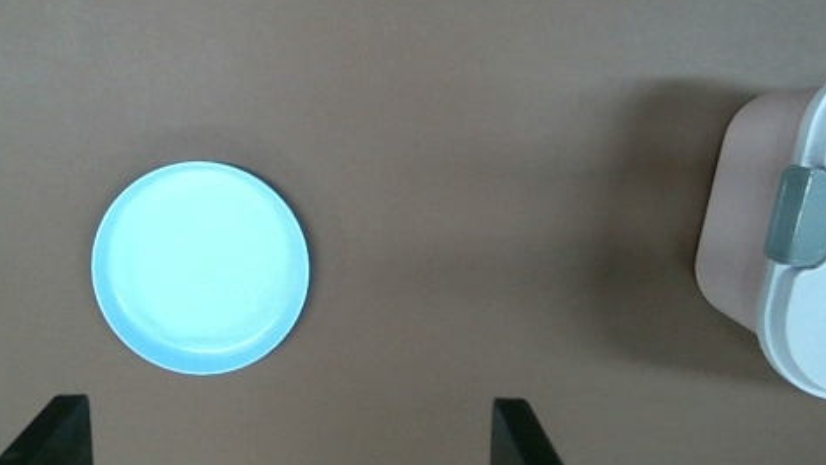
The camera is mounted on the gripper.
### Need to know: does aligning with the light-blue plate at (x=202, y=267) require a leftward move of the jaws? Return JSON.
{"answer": true}

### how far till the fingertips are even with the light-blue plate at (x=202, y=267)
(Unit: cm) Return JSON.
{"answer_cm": 42.8}

